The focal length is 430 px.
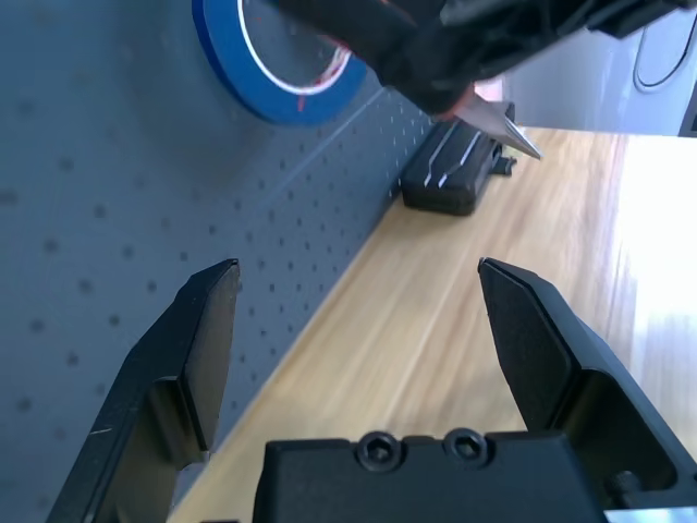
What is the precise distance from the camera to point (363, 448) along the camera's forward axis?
0.196 feet

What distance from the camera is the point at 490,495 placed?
0.178 feet

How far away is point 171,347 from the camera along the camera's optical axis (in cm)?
8.5

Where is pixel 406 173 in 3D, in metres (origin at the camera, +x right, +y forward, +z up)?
(0.066, 0.479, 0.101)

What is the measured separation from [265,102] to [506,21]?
134 mm

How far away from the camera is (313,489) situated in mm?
56

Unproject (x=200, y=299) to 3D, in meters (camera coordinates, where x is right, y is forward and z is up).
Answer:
(-0.034, 0.101, -0.008)

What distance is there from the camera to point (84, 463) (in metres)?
0.064

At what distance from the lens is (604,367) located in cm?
7.9

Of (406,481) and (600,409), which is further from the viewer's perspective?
(600,409)

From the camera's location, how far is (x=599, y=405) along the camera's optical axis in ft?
0.262

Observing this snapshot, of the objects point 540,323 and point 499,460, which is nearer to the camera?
point 499,460

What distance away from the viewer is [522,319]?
103mm

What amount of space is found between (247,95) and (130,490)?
0.211m

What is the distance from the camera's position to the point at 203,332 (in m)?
0.093

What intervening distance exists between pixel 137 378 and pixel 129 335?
165 millimetres

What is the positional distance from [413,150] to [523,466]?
1.557ft

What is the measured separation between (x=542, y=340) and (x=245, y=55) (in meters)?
0.211

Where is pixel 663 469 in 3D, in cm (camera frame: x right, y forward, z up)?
(4.9, 6.6, -3.2)

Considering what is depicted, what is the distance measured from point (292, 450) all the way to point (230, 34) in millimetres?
222

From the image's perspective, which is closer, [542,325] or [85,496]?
[85,496]
